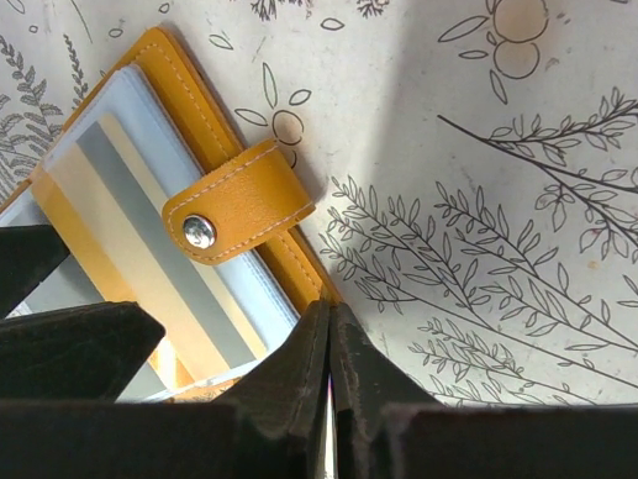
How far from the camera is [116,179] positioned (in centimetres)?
16.2

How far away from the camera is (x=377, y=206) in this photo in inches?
5.27

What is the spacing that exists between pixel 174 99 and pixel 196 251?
0.135ft

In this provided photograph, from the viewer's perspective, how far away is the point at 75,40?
0.535 feet

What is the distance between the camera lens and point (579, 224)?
110mm

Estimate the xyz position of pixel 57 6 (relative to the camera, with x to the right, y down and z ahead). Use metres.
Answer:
(-0.078, -0.069, 0.161)

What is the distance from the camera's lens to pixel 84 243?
18.0 cm

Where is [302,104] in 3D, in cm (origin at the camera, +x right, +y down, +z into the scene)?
(-0.4, -3.3, 13.2)

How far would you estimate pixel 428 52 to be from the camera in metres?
0.112

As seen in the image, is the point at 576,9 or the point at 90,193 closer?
the point at 576,9

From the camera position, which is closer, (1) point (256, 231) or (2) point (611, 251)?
(2) point (611, 251)

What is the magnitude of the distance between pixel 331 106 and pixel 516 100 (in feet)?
0.141

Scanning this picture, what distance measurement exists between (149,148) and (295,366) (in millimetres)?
84

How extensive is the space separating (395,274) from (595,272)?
0.048 m

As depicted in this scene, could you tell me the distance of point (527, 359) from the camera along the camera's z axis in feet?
0.425

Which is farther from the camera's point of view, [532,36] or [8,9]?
[8,9]

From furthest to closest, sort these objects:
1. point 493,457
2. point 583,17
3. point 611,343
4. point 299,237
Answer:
1. point 299,237
2. point 611,343
3. point 583,17
4. point 493,457

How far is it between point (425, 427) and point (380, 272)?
0.359ft

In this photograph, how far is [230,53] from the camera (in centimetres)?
13.7

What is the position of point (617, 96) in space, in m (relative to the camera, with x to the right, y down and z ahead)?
(0.056, -0.027, 0.098)

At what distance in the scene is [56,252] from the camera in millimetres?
193

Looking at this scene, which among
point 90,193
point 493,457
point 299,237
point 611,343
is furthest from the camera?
point 90,193

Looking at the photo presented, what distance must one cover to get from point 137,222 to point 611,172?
0.129m
